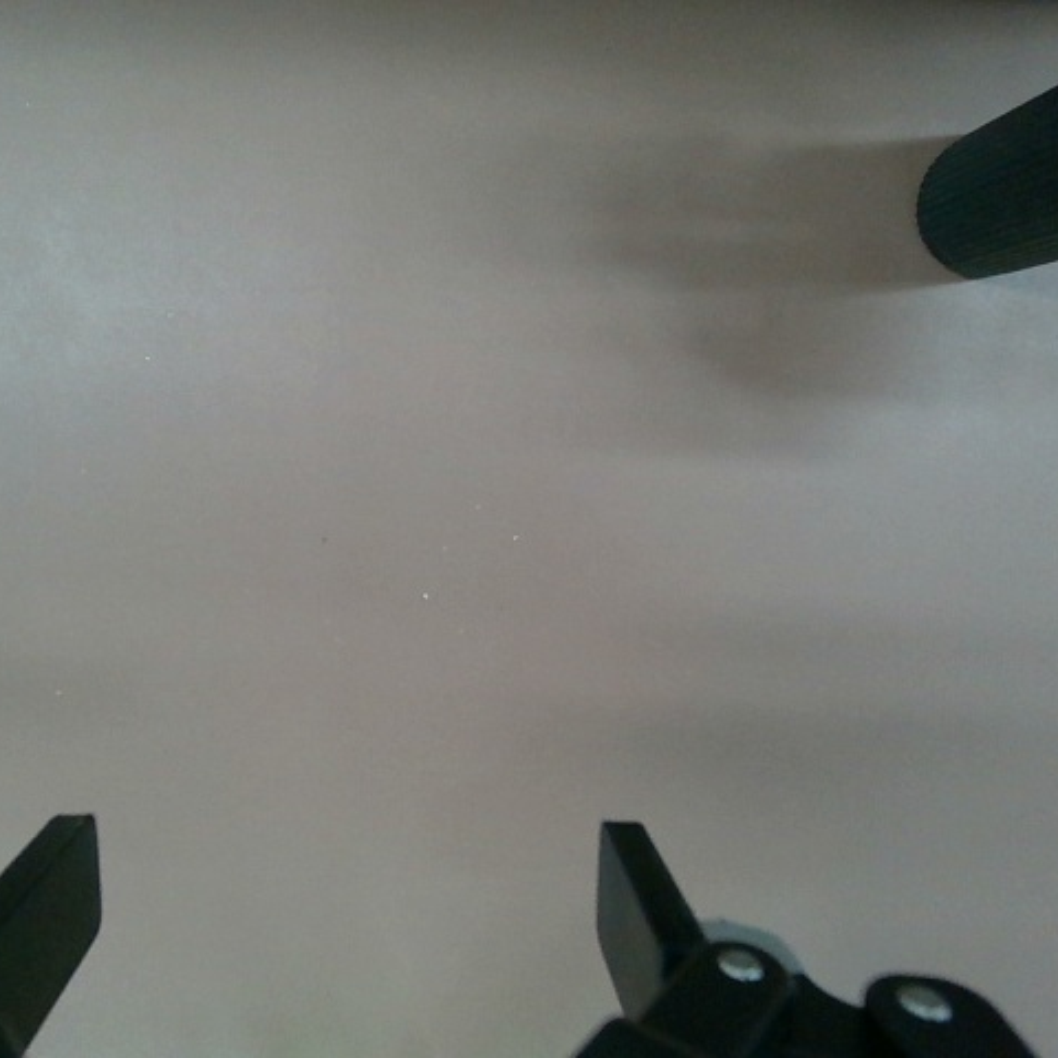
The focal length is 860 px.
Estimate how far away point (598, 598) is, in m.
0.619
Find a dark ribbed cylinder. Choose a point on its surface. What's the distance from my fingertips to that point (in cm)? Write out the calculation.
Where the fingertips would meet: at (357, 843), depth ≈ 16.4 cm
Dark ribbed cylinder: at (1017, 197), depth ≈ 44.6 cm
Forward = object depth - fingertip depth = 44.6 - 16.4 = 28.2 cm
Right of the fingertips ≈ 32.9 cm
Down from the fingertips ≈ -23.7 cm
Straight-line distance = √(forward² + right² + down²) = √(28.2² + 32.9² + (-23.7)²) = 49.4 cm
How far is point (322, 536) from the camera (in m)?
0.619
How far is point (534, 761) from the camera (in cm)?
63.9
